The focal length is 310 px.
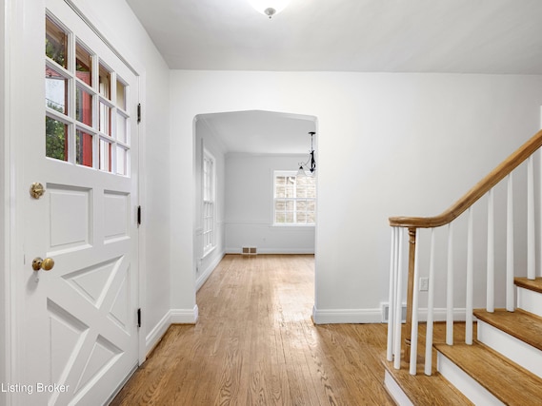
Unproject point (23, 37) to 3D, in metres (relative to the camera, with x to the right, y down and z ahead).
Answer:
(-0.90, -0.60, 1.11)

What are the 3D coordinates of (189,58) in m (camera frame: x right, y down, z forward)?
(-0.73, -1.29, 2.73)

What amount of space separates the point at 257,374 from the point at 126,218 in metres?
1.37

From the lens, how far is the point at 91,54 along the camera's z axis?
64.5 inches

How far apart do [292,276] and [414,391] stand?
3.61 m

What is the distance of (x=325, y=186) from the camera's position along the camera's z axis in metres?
3.02

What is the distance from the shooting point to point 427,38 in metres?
2.43

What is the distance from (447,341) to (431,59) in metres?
2.35

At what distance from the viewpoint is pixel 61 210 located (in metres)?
1.35

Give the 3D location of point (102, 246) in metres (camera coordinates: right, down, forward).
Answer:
(-0.93, 0.24, 1.68)

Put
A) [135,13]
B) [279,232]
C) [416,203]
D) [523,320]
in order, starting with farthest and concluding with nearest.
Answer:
[279,232]
[416,203]
[135,13]
[523,320]

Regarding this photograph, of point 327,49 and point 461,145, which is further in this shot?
point 461,145

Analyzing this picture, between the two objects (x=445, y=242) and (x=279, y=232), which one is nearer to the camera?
(x=445, y=242)

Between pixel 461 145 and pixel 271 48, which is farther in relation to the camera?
pixel 461 145

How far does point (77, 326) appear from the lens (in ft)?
4.84

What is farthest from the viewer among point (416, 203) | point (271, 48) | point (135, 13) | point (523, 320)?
point (416, 203)

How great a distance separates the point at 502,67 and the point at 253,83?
2340 millimetres

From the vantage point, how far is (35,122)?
119 centimetres

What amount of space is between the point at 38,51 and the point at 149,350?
6.83 feet

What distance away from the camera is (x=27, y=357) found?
44.7 inches

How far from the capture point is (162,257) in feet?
8.95

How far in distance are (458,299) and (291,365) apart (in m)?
1.93

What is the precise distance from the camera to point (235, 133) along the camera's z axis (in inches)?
218
